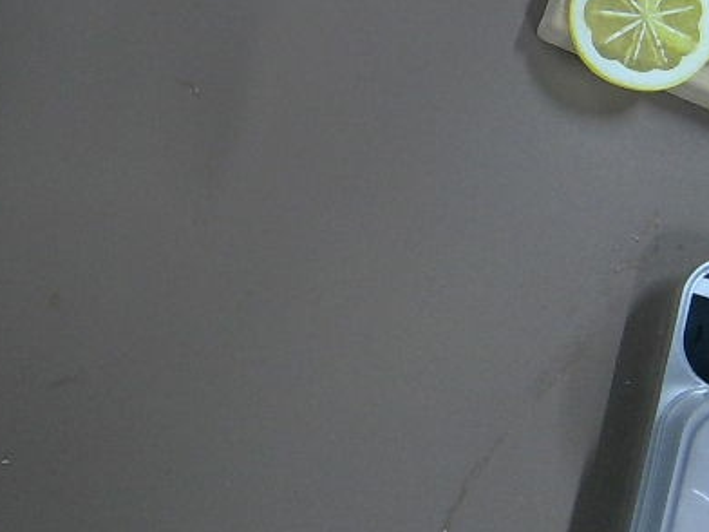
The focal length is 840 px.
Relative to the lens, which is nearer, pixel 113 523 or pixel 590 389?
pixel 113 523

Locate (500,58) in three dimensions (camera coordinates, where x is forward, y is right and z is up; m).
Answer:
(0.350, 0.060, 0.086)

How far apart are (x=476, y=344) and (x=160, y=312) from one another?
0.126 m

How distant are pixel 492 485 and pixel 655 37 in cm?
18.8

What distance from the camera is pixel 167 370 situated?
12.74 inches

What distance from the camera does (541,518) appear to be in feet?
1.123

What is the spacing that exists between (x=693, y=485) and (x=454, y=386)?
9.0 cm

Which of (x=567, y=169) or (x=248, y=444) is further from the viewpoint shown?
(x=567, y=169)

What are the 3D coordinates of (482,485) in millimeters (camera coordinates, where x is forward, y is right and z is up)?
(339, 49, -85)

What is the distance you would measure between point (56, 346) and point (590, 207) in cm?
22.0

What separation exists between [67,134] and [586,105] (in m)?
0.213

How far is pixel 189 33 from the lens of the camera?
13.06 inches

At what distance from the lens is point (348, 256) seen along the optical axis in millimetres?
336

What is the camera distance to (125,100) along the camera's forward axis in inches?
12.85

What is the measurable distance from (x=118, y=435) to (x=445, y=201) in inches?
6.20

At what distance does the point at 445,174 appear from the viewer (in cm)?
34.4

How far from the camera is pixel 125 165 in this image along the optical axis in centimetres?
32.5

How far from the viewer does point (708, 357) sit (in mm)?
334

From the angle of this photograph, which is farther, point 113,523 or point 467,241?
point 467,241

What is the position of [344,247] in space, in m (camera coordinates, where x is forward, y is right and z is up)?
(0.336, -0.004, 0.008)

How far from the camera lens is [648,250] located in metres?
0.355
